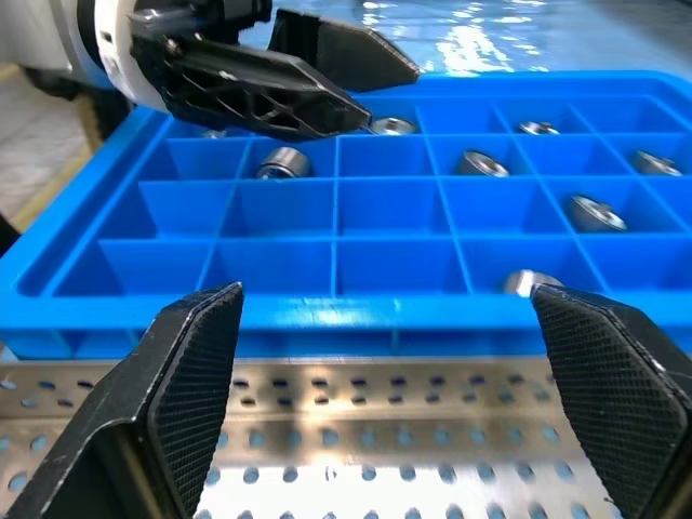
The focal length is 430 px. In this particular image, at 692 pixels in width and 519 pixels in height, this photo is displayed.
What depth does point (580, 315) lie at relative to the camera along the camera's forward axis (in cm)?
8.1

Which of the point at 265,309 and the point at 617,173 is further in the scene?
the point at 617,173

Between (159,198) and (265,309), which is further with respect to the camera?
(159,198)

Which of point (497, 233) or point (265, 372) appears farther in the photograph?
point (497, 233)

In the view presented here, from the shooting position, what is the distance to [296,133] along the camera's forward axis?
0.451ft

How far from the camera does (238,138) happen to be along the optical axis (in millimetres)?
259

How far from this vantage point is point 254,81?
0.420 ft

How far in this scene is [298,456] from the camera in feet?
0.533

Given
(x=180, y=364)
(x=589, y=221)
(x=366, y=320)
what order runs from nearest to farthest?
(x=180, y=364) < (x=366, y=320) < (x=589, y=221)

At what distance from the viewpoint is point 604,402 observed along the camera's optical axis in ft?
0.240

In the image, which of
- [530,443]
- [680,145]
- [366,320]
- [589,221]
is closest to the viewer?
[366,320]

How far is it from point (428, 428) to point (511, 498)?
0.037m

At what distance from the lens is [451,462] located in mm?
162

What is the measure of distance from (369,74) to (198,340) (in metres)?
0.155

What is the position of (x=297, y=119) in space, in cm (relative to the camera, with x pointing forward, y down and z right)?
(13.4, -4.4, -1.3)

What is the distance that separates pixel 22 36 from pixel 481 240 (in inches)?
8.06

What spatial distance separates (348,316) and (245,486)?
0.076 meters

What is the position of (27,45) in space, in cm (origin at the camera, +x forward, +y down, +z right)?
(16.6, -8.5, -12.3)

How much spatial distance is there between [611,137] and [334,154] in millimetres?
174

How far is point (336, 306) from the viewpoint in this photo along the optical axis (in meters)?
0.142

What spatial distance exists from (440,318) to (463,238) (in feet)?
0.210

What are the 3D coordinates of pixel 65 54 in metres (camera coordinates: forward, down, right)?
(0.166, -0.081, -0.108)

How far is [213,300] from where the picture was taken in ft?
0.282
